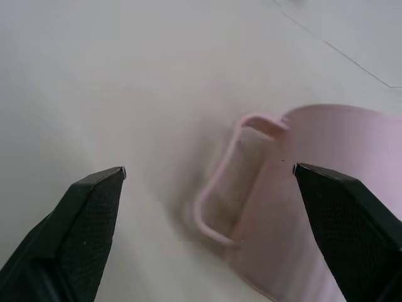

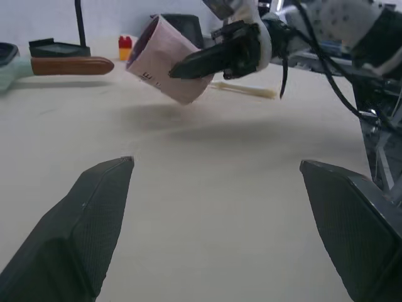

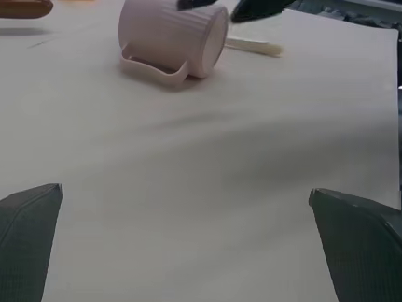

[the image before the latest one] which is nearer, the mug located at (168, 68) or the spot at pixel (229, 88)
the mug located at (168, 68)
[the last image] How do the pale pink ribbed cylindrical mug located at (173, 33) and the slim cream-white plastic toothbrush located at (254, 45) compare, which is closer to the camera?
the pale pink ribbed cylindrical mug
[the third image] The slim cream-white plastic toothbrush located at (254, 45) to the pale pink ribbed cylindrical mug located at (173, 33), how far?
17.1 cm
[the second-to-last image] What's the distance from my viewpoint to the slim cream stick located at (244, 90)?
50.5 cm
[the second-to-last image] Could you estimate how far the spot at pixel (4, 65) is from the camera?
38.0 cm
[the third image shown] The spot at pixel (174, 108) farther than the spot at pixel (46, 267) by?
25.3 cm
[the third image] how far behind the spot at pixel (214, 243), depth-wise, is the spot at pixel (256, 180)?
5.9 cm
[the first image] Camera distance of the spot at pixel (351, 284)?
6.7 cm
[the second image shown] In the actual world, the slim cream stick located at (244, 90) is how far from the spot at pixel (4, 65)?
41.5 cm
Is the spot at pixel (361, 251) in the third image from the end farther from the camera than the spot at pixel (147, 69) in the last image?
nope
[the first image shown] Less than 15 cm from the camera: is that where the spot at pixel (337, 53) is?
nope
